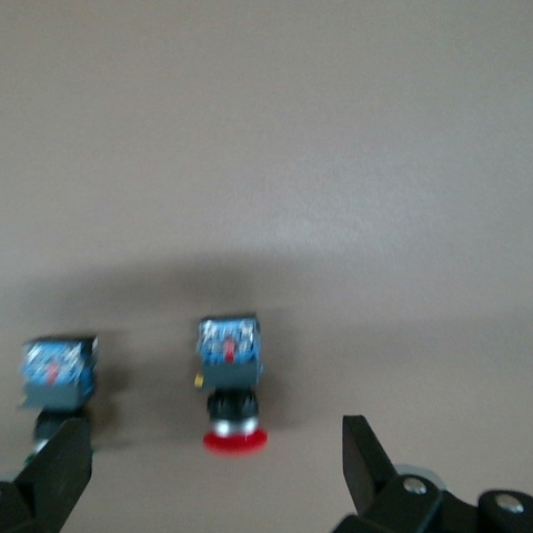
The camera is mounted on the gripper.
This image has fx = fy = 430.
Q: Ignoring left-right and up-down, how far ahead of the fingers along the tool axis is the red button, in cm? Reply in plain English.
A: 8.4 cm or so.
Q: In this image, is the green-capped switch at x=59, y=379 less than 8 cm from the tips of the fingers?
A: no
